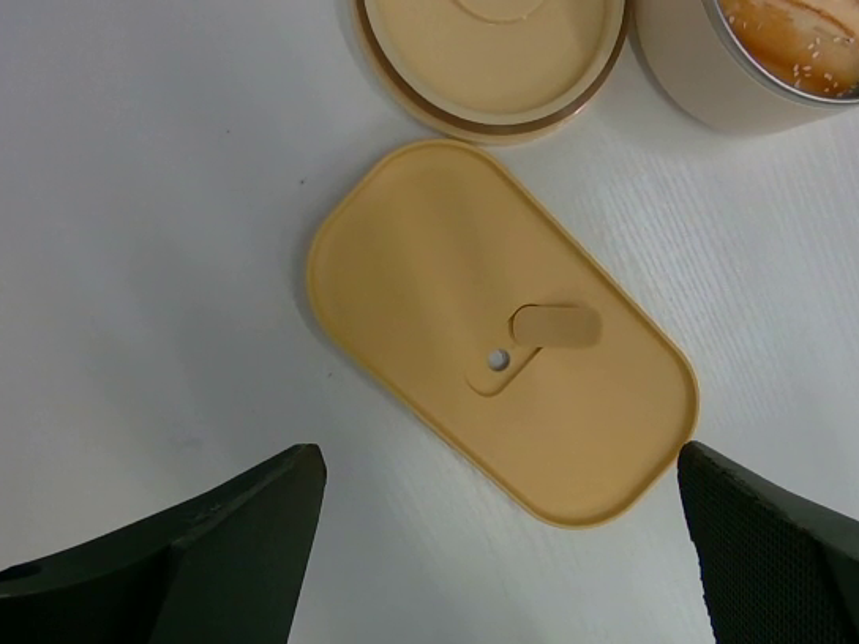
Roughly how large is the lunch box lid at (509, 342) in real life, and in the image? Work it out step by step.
Physical span ≈ 19.0 cm
Edges: (350, 191), (655, 481)
Span in the image = sqrt((655 - 350)^2 + (481 - 191)^2) = 421 px
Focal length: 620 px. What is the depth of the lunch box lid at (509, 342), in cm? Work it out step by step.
Depth = focal length * physical span / span in the image = 620 * 19.0 / 421 = 28.0 cm
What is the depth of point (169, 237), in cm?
24.8
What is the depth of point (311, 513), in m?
0.142
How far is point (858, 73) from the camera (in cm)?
23.4
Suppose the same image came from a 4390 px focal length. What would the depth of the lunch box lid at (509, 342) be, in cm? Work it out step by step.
Depth = focal length * physical span / span in the image = 4390 * 19.0 / 421 = 198.1 cm
